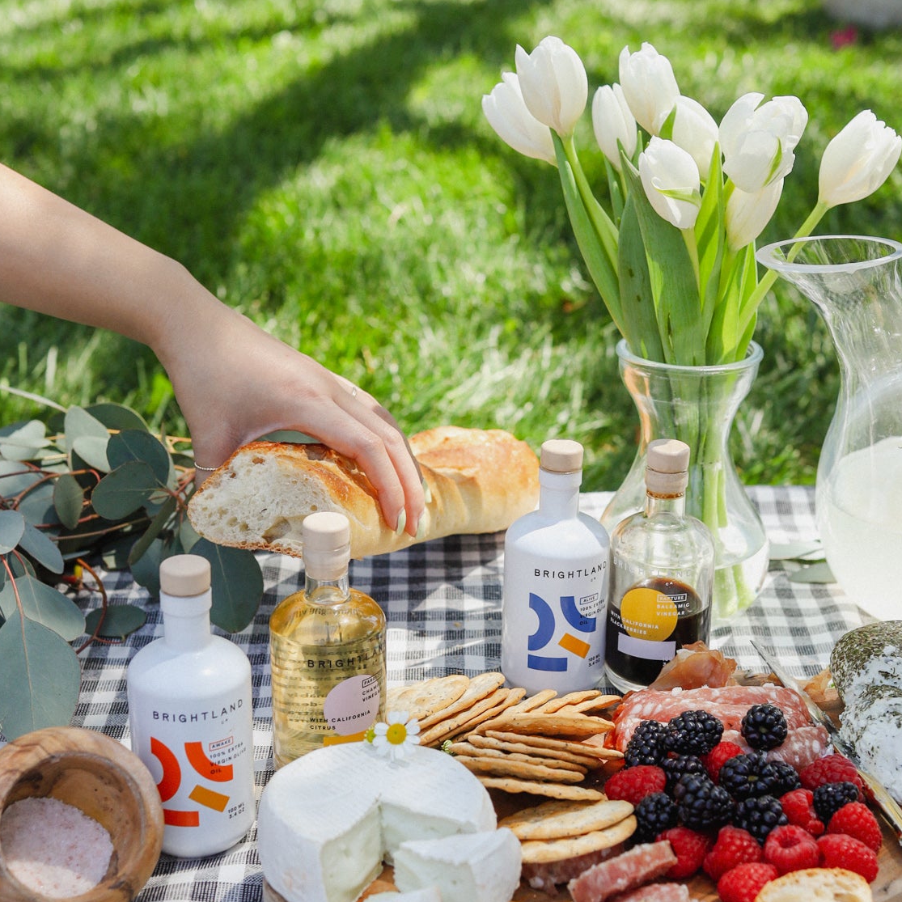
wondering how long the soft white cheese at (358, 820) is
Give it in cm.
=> Somewhere around 11.2 cm.
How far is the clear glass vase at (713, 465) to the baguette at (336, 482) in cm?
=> Straight line: 23.1 cm.
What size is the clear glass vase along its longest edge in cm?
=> I make the clear glass vase about 15.4 cm.
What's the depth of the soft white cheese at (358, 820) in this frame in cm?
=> Somewhere near 98.2 cm.
